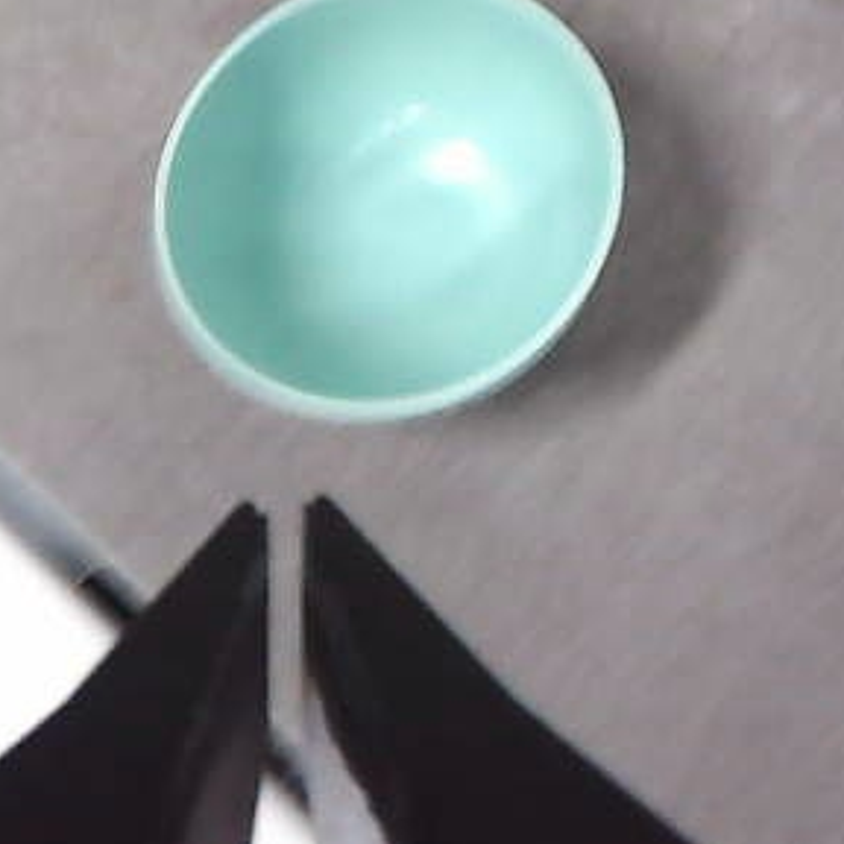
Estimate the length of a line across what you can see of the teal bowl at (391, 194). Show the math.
Real size ~ 12.3 cm
Edges: (153, 194), (622, 194)
Size in the image = 622 - 153 = 469 px
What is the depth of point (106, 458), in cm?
38.4
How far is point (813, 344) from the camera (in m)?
0.339
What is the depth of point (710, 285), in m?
0.352
